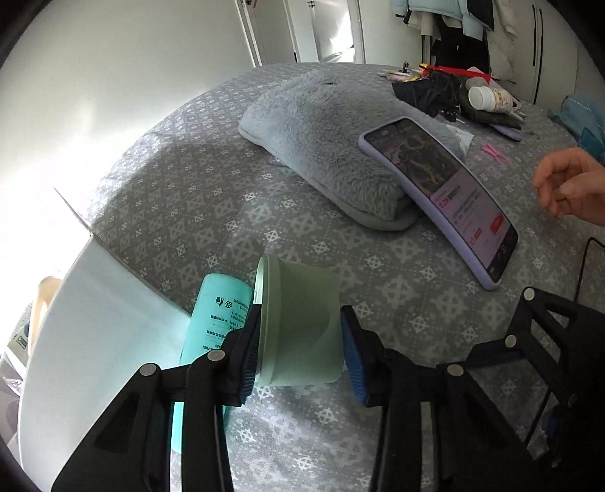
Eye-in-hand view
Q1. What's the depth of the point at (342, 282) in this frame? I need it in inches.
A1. ~6.3 in

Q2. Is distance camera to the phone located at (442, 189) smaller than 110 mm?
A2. no

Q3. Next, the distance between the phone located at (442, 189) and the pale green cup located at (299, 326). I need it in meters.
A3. ~0.155 m

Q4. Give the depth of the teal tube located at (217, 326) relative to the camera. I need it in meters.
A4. ~0.117 m

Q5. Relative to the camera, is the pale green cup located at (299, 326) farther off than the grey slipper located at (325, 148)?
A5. no

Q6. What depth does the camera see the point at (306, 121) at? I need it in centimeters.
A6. ~21.2 cm

